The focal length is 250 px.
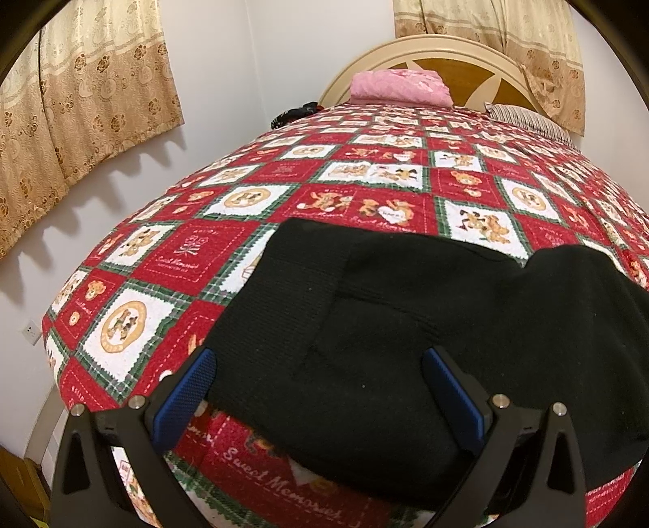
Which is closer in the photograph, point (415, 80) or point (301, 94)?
point (415, 80)

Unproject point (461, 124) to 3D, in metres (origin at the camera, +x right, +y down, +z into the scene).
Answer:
(0.486, -0.511, 0.619)

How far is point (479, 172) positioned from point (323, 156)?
0.249 m

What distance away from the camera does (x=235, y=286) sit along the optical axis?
170mm

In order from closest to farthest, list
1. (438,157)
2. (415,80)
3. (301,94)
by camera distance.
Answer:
(438,157) < (415,80) < (301,94)

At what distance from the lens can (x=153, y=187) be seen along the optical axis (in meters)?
1.058

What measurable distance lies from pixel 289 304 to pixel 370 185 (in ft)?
0.665

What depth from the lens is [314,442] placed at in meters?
0.083

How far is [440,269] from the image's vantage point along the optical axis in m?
0.133

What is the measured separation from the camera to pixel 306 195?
0.873 ft

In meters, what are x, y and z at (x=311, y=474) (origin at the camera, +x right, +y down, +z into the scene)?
(-0.002, 0.083, 0.081)

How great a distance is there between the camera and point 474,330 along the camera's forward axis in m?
0.111

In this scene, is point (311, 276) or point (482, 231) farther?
point (482, 231)

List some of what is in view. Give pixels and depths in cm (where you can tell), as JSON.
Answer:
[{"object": "pink folded blanket", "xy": [400, 87], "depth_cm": 100.3}, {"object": "wooden headboard", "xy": [454, 65]}, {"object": "red patchwork quilt", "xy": [365, 171], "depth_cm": 30.8}, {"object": "striped pillow", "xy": [527, 120]}]

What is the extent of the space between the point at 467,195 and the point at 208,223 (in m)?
0.290

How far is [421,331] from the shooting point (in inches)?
4.52

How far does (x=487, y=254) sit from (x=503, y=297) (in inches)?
1.35

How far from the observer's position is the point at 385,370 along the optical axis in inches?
4.14
